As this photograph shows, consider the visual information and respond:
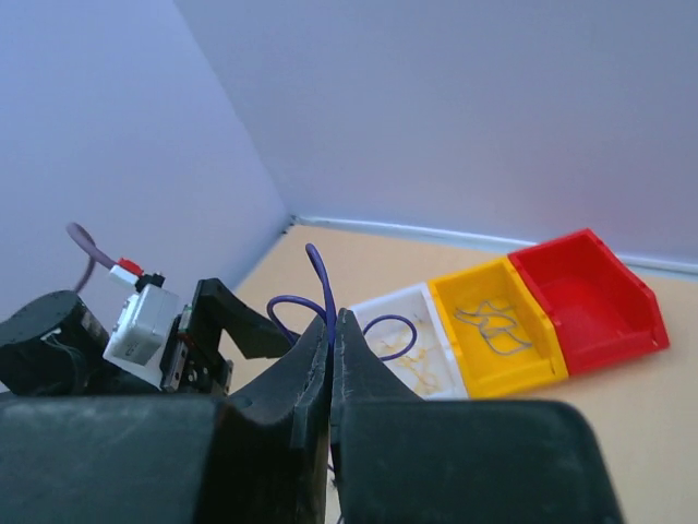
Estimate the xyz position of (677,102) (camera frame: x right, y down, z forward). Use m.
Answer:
(0.353, -0.176, 0.461)

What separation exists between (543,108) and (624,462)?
41.8 centimetres

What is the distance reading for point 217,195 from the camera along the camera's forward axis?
34.60 inches

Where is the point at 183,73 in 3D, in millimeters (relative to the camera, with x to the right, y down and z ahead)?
(-303, -346, 773)

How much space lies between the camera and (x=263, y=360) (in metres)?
0.720

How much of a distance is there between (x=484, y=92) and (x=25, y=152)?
2.116 ft

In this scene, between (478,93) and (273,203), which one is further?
(273,203)

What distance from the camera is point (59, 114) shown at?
63.1 cm

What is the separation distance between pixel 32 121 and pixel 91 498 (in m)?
0.757

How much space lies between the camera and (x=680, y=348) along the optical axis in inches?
20.30

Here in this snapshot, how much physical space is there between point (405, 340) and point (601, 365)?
26.0cm

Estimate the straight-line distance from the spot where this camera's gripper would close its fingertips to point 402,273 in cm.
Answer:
62.2

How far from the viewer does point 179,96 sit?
0.775 metres

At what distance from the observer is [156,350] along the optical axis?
293mm

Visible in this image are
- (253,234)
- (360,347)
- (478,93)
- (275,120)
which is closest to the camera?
(360,347)

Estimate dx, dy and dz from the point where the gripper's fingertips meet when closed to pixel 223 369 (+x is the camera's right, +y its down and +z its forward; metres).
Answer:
(-0.113, 0.077, 0.246)

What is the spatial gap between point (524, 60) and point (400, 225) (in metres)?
0.393

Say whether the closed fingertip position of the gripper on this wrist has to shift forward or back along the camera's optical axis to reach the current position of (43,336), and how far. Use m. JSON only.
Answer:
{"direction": "forward", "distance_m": 0.150}

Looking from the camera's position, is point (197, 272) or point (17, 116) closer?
point (17, 116)

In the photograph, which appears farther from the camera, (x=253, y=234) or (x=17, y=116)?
(x=253, y=234)

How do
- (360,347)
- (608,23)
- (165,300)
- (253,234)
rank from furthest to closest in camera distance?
(253,234)
(608,23)
(165,300)
(360,347)

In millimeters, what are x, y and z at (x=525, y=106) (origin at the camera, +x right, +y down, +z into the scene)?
(224, -204, 551)

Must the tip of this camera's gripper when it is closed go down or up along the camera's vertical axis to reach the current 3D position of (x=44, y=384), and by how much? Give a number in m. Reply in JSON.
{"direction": "down", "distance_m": 0.069}

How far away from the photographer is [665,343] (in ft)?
1.610

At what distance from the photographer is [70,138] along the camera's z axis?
648 mm

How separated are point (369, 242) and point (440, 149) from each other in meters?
0.252

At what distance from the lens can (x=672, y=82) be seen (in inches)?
17.74
